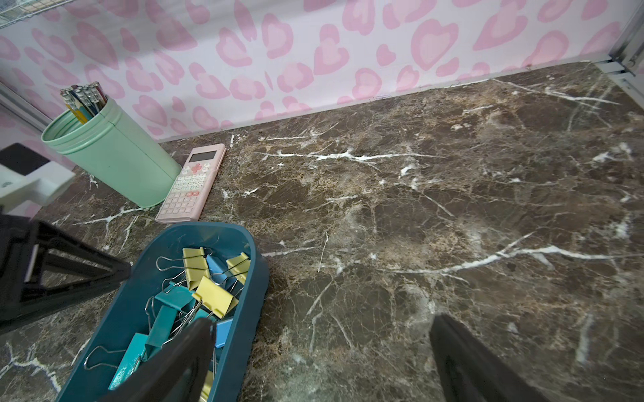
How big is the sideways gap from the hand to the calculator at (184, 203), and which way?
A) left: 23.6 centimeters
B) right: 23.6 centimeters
A)
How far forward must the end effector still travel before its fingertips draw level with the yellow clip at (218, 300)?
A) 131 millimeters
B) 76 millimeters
A)
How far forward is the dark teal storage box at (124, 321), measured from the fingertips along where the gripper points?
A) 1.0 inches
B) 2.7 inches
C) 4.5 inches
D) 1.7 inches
C)
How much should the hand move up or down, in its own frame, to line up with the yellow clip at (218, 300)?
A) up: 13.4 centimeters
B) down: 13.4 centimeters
B)
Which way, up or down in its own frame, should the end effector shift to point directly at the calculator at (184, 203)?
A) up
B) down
B)
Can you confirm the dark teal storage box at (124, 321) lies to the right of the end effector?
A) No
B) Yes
A)
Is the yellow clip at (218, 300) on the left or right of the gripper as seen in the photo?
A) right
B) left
B)
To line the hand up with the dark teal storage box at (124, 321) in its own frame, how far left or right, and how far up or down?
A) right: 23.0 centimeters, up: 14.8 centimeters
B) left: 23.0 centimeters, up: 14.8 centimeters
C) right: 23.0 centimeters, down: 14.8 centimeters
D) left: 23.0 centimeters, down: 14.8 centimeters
D)
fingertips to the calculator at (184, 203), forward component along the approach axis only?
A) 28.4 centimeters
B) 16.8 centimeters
A)
